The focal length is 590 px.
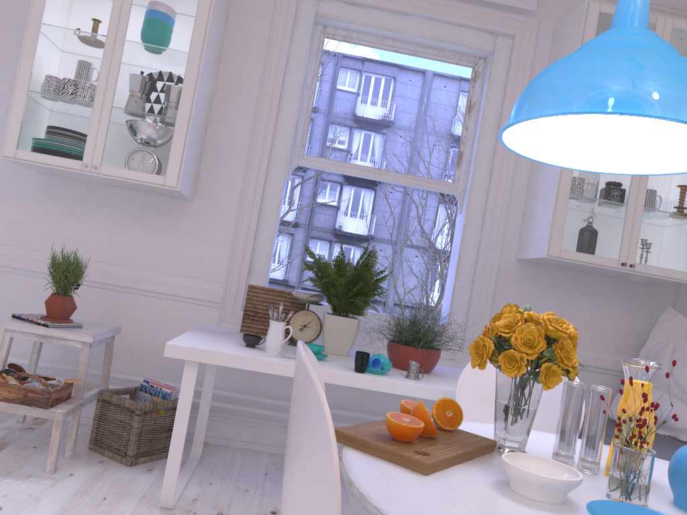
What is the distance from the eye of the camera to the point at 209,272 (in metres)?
3.18

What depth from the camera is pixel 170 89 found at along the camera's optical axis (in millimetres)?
2798

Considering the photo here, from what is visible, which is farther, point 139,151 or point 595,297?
point 595,297

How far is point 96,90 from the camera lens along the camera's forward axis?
109 inches

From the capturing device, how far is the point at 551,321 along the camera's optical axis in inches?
50.9

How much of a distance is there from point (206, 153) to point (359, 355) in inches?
60.8

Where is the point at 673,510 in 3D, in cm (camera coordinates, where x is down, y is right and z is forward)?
(49, 64, 115)

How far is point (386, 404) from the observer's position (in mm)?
3236

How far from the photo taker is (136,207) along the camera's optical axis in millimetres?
3163

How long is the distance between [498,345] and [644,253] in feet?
6.49

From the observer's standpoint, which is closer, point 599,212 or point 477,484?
point 477,484

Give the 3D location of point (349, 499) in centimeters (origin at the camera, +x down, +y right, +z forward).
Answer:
(44, 1, 109)

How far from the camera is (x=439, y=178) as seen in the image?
344cm

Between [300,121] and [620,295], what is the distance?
80.9 inches

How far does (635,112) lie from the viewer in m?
1.28

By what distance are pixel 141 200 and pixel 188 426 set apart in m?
1.22

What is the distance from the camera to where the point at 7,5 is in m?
3.14

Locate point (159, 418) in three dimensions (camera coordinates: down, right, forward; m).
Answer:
(0.73, -0.84, 2.70)

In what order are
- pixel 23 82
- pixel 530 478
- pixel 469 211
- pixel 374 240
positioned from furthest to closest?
pixel 374 240, pixel 469 211, pixel 23 82, pixel 530 478

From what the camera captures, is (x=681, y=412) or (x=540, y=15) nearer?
(x=681, y=412)

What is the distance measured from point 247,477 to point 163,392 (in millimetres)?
560

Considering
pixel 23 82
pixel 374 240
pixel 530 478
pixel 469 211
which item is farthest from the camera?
pixel 374 240

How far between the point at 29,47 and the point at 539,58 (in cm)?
263
